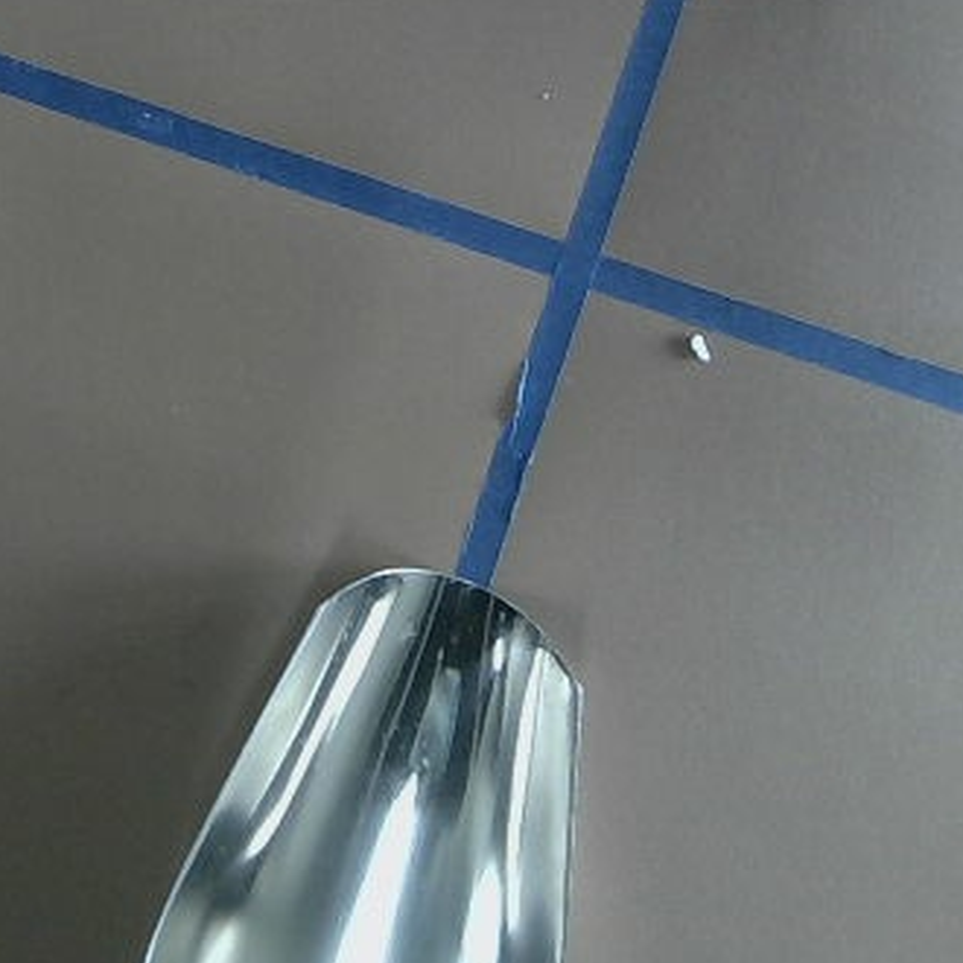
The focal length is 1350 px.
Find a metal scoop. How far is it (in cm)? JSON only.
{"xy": [386, 838], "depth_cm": 32.9}
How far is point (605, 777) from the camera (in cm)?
35.7
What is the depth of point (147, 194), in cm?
36.4
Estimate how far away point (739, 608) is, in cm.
35.9
